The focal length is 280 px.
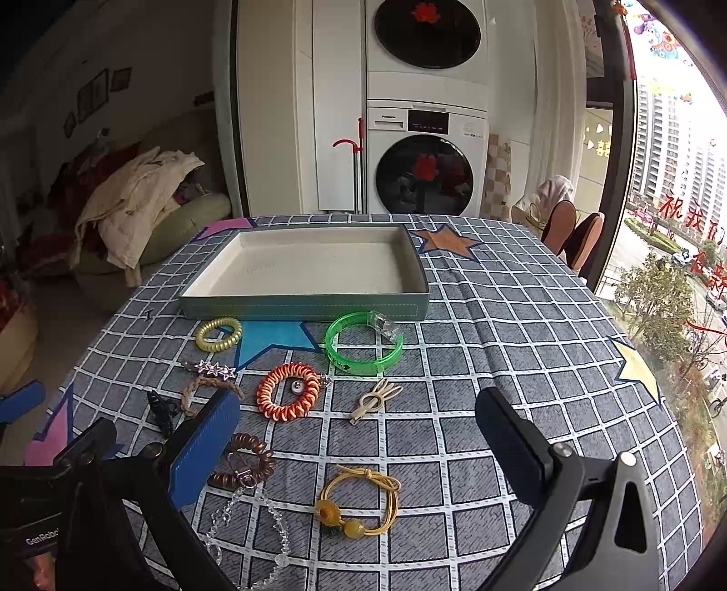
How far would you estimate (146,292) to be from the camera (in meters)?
0.374

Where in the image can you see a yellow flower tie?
(359,503)

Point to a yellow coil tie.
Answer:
(218,334)

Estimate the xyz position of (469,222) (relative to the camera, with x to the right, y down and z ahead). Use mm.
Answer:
(253, -197, 567)

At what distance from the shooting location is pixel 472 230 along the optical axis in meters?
0.533

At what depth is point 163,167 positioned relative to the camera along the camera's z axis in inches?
36.66

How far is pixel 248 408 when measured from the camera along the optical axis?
0.705 feet

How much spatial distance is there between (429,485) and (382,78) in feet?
4.803

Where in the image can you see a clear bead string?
(246,523)

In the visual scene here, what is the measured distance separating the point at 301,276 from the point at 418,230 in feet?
0.871

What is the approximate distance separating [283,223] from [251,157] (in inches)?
28.99

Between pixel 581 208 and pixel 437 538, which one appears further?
pixel 581 208

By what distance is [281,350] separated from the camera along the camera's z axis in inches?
10.69

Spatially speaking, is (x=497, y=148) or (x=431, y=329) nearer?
(x=431, y=329)

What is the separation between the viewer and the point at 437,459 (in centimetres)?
17.7

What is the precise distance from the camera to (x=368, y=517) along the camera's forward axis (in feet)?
0.480

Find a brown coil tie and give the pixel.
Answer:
(243, 466)

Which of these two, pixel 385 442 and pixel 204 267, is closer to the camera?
pixel 385 442

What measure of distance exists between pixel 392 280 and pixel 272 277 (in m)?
0.166

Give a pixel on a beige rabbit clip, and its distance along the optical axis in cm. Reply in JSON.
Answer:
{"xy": [375, 400], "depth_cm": 22.1}

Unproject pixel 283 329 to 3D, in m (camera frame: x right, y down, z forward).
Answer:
(-0.079, 0.020, 0.296)

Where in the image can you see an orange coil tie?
(287, 391)

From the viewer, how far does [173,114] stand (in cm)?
145.5
